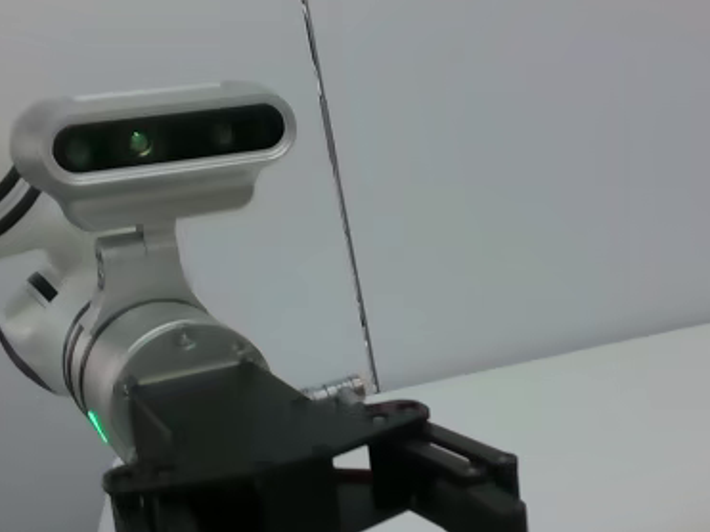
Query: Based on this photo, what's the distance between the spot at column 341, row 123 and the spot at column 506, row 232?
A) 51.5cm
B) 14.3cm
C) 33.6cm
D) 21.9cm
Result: B)
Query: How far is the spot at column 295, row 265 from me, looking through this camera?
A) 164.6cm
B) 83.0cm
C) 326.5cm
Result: B)
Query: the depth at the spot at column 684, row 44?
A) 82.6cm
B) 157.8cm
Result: A)
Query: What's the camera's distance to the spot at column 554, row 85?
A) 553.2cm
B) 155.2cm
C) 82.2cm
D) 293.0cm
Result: C)
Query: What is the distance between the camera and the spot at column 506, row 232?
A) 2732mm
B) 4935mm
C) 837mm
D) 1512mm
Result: C)
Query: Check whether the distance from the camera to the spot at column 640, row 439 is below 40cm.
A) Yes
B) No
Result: B)
